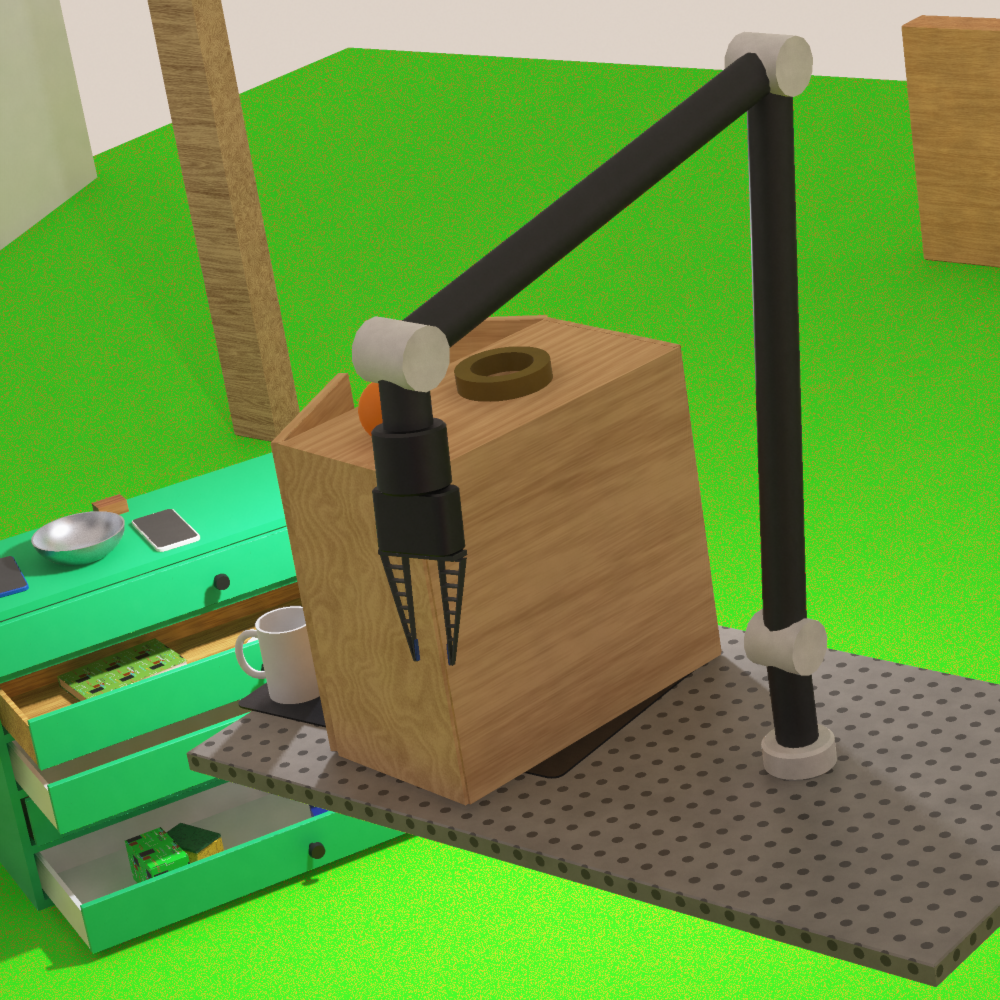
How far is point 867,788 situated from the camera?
3.207m

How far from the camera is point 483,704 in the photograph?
3.288 metres

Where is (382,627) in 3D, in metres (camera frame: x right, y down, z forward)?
(-0.135, 0.146, 3.291)

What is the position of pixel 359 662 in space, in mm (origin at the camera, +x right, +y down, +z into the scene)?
(-164, 190, 3354)

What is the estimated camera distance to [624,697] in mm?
3452

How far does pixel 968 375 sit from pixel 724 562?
3.228 feet

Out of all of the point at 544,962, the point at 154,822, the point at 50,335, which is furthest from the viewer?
the point at 50,335

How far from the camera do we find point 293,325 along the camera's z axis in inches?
282.84

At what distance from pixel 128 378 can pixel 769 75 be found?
13.750ft

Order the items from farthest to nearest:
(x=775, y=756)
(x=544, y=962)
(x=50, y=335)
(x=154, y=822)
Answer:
(x=50, y=335) → (x=154, y=822) → (x=544, y=962) → (x=775, y=756)

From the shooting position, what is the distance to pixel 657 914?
4377 millimetres

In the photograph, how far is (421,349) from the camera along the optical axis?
269.3 centimetres

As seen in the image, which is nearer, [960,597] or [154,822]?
[154,822]

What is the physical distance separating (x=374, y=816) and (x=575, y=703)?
273 mm

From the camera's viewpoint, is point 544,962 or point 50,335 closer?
point 544,962

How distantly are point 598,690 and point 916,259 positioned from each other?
12.203ft

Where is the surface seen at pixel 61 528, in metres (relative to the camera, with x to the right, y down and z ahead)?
(-0.717, 0.047, 4.687)

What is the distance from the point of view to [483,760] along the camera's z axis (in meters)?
3.306

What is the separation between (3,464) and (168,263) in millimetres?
1377

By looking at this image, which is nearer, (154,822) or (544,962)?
(544,962)

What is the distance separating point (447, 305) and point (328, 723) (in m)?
0.868

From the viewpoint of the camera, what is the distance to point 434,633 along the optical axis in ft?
10.563

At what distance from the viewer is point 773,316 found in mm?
3082
